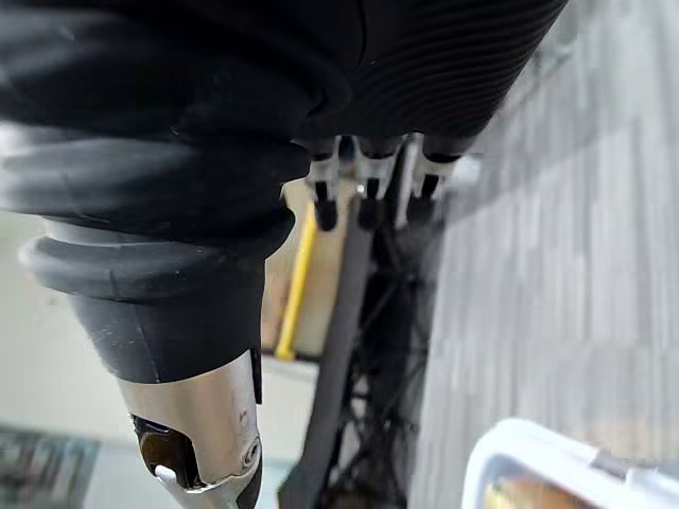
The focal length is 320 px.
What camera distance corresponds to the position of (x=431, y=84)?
0.070m

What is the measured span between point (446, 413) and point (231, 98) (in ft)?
3.971

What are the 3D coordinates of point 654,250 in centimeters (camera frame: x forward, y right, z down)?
(58.2, 58.6, -3.7)

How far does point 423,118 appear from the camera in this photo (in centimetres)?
8.2

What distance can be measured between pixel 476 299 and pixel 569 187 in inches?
16.03

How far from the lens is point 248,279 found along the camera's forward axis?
80mm

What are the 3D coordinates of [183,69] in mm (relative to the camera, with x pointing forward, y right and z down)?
(49, -23, -31)

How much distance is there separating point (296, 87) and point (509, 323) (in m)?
0.981

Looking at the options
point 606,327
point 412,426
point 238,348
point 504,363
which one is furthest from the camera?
point 412,426

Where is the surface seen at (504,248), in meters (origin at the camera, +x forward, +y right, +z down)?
(0.969, 0.517, -0.066)

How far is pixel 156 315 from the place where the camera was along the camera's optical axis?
0.076 metres

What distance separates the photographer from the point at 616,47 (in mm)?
732

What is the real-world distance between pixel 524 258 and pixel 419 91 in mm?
956

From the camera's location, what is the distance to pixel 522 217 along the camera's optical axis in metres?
0.924

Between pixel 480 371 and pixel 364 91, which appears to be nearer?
pixel 364 91

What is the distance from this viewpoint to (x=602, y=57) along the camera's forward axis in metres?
0.768

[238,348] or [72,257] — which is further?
[238,348]

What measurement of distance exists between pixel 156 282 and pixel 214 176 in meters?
0.026

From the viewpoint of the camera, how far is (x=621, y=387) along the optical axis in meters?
0.593

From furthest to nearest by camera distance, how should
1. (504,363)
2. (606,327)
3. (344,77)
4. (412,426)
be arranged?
(412,426)
(504,363)
(606,327)
(344,77)

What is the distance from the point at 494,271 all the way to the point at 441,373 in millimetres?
412

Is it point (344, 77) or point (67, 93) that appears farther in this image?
point (344, 77)

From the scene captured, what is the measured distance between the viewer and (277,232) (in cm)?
7.9
